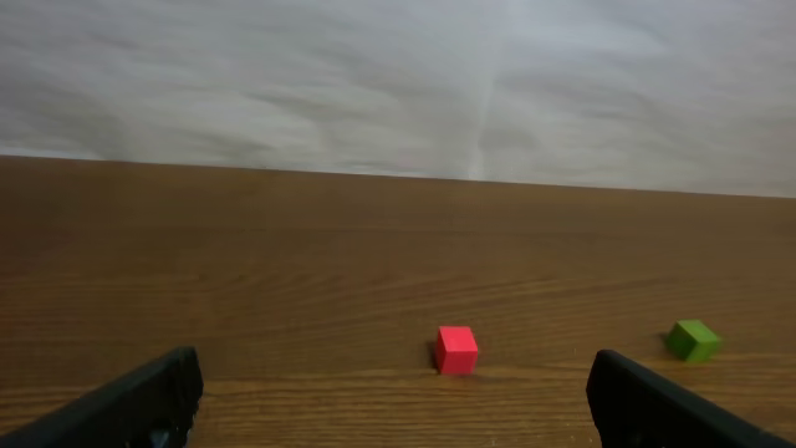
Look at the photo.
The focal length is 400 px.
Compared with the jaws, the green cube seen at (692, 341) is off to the right.
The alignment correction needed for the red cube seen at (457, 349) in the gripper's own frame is 1.6 inches right and 6.0 inches down.
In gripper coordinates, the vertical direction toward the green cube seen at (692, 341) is down.
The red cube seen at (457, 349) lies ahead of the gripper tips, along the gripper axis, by 6.7 inches.
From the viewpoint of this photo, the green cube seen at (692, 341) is 14.1 inches away.
